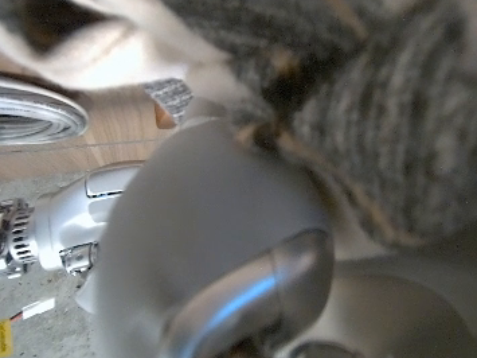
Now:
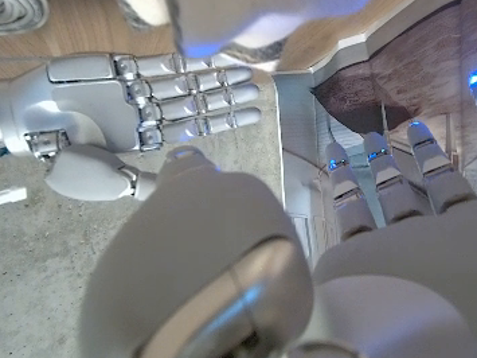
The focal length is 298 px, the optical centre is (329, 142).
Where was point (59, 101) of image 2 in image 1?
[94, 214]
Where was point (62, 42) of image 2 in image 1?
[98, 134]
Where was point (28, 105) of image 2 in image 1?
[66, 221]
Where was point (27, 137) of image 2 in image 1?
[61, 253]
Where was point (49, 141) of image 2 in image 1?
[81, 256]
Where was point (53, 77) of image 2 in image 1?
[90, 191]
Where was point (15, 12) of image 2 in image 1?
[60, 127]
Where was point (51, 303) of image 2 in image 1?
out of view
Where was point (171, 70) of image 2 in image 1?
hidden
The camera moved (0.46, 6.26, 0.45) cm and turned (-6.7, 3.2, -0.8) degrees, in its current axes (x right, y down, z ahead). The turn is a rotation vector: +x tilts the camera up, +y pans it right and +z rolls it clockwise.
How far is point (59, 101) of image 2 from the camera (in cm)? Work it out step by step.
In image 1: (94, 214)
Lens distortion: small, but non-square pixels can throw off triangulation
Depth by eye ≈ 26.9 cm
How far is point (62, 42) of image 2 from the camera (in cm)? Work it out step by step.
In image 1: (98, 134)
Lens distortion: small, but non-square pixels can throw off triangulation
Depth by eye ≈ 41.3 cm
